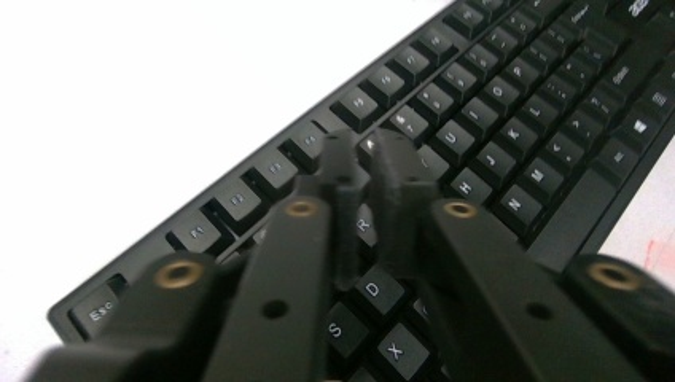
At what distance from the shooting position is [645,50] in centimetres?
18.3

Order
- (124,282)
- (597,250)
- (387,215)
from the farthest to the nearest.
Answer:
(597,250), (124,282), (387,215)

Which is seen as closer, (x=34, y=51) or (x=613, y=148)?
(x=613, y=148)

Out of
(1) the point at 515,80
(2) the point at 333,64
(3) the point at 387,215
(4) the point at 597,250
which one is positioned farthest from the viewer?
(2) the point at 333,64

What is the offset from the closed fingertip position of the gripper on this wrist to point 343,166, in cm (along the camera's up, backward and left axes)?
(0.2, 2.1, 0.3)

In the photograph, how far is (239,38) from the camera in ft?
0.629

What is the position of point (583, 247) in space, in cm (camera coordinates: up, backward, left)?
(-2.3, -13.9, -10.0)

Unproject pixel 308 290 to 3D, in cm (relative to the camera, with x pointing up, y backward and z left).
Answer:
(-1.6, -5.4, 0.5)

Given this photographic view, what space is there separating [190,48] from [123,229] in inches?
4.08

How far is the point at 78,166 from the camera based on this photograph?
151 mm

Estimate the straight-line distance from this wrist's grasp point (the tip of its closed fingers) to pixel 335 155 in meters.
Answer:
0.017

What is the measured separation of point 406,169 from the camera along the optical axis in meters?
0.084

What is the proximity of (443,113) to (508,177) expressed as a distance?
0.039 metres

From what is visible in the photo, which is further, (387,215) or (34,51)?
(34,51)

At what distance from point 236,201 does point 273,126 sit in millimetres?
53

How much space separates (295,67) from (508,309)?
166 millimetres

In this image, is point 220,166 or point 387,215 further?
point 220,166

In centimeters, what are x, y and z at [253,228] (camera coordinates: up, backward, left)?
(-1.4, -12.8, 3.1)

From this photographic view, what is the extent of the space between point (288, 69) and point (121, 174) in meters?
0.096

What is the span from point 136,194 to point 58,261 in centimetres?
3.7

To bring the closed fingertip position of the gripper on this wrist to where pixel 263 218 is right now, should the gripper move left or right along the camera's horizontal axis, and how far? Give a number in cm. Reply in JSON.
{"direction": "left", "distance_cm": 3.3}

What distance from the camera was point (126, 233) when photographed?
0.461ft

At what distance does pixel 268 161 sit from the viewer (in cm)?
13.7

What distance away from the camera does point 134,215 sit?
0.473 ft

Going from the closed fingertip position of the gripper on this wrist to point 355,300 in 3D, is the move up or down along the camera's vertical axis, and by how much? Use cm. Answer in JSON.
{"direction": "down", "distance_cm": 4.2}

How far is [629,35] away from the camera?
189 mm

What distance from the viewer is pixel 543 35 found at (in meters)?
0.180
